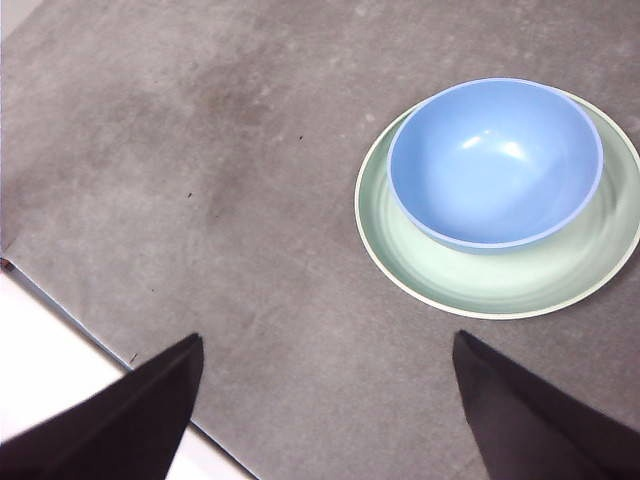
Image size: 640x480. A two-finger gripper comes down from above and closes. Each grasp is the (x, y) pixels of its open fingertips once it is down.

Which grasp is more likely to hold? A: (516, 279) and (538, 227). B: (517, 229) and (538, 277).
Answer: B

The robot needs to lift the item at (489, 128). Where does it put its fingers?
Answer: [[375, 233], [444, 194]]

